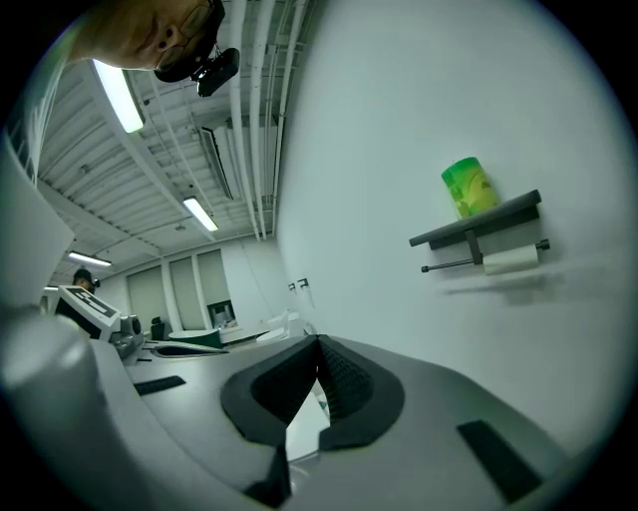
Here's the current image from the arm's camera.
The segment joining the surface at (311,120) and the surface at (387,144) has a length of 73 cm.
In terms of distance to the camera, between the surface at (311,120) and the surface at (250,201) the larger belongs to the surface at (250,201).
From where the picture was taken, the surface at (272,190) is about 230 cm away.
Looking at the surface at (244,249) and the surface at (387,144), the camera sits closer to the surface at (387,144).
The 3D distance between the surface at (365,206) and the surface at (244,249) comes to 379 cm.
The distance from the camera to the surface at (365,206) is 60 cm.
From the surface at (195,150) to the surface at (272,190) it is 126 cm.
